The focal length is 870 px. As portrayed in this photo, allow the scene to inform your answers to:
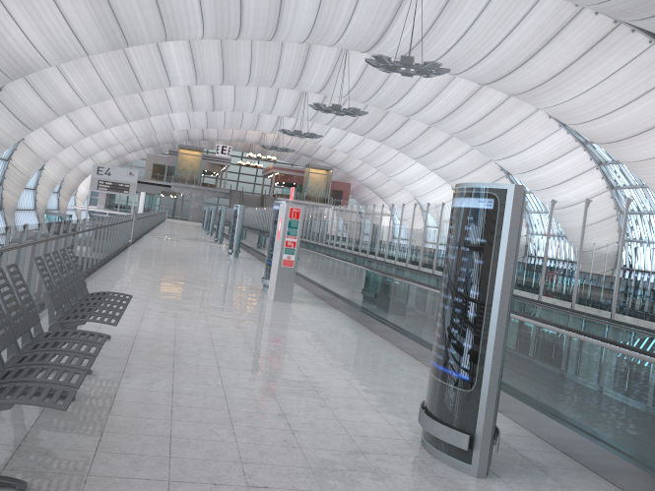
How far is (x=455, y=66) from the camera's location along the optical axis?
1943 inches

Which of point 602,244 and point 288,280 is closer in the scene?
point 602,244

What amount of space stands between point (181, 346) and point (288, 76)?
56.3m

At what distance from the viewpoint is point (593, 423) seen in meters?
6.38

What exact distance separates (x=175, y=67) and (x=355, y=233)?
41538mm

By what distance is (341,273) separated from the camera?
55.0 feet

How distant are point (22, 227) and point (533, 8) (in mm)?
37651

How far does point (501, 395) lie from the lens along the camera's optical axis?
7902 millimetres

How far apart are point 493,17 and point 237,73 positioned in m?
24.9

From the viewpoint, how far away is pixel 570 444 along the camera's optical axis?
21.2ft

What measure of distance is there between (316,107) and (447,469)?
174 ft

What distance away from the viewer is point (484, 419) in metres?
5.53

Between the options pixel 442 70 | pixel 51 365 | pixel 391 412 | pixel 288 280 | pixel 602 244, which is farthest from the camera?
pixel 442 70

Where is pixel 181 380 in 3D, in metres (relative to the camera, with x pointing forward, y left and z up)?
(7.52, 1.23, -1.14)

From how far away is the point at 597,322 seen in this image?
357 inches

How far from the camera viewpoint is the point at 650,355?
567cm

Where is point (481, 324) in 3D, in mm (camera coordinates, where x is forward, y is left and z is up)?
(5609, -992, -508)

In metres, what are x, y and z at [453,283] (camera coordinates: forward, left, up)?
(5.94, -0.86, -0.26)

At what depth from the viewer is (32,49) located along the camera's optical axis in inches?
1714

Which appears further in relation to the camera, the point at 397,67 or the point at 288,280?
the point at 397,67

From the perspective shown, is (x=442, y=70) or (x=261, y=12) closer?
(x=442, y=70)

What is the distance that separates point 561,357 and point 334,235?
65.0 feet

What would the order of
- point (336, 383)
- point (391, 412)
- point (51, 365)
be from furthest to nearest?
point (336, 383) > point (391, 412) > point (51, 365)
